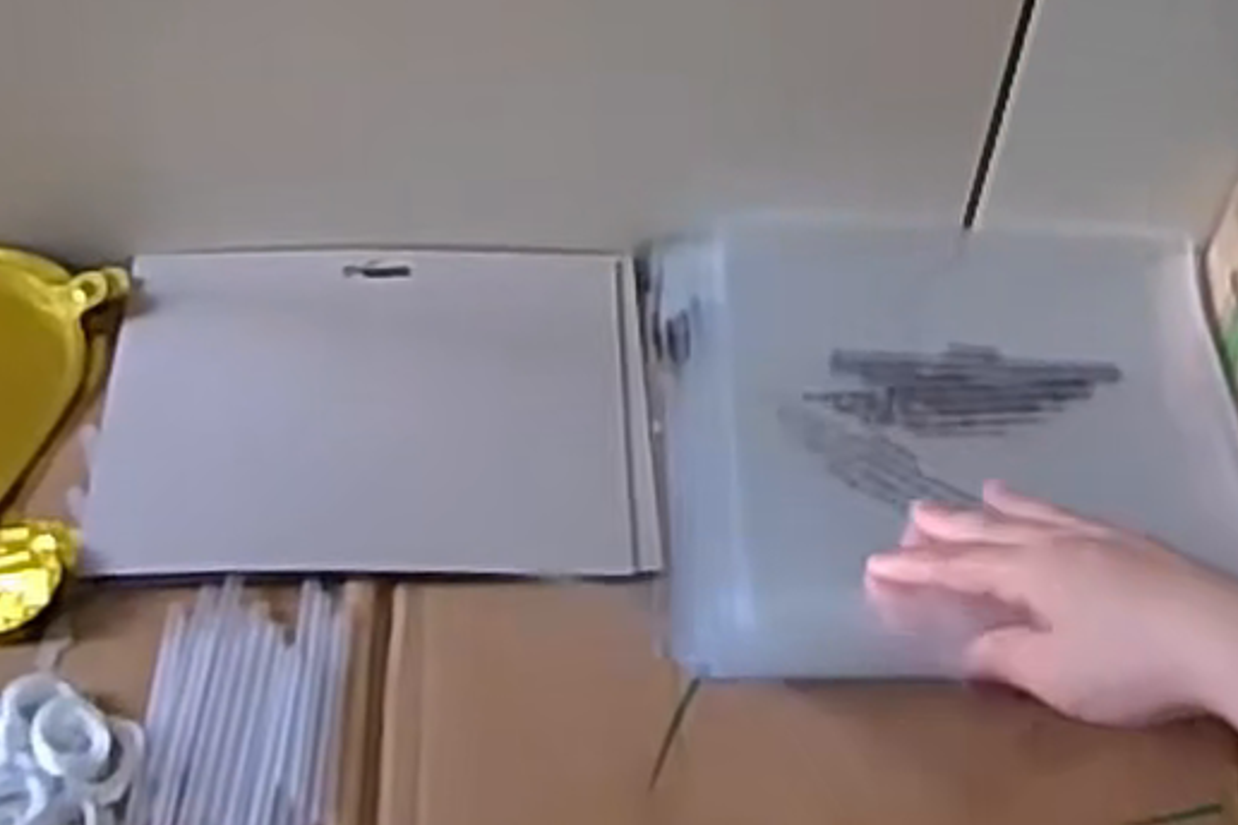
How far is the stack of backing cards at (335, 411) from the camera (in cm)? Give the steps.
Edges: (100, 411), (647, 411)
True size ≈ 20.6 cm
Size in pixels = 647 − 100 = 547 px
Focal length ≈ 1740 px
Distance = focal length × true size / size in pixels = 1740 × 20.6 / 547 = 65.5 cm
